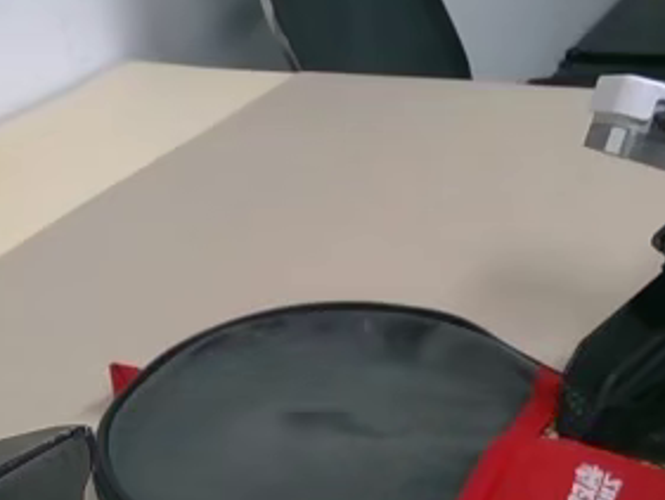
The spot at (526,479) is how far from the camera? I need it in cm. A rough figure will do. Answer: Close to 32 centimeters.
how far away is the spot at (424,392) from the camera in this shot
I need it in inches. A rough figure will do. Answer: About 15 inches.
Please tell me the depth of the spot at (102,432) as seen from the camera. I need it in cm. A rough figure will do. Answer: That's 37 centimeters.
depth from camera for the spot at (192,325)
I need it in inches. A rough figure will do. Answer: 19 inches or so.
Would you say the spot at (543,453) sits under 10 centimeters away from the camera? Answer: No.
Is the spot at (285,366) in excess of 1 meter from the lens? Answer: No.
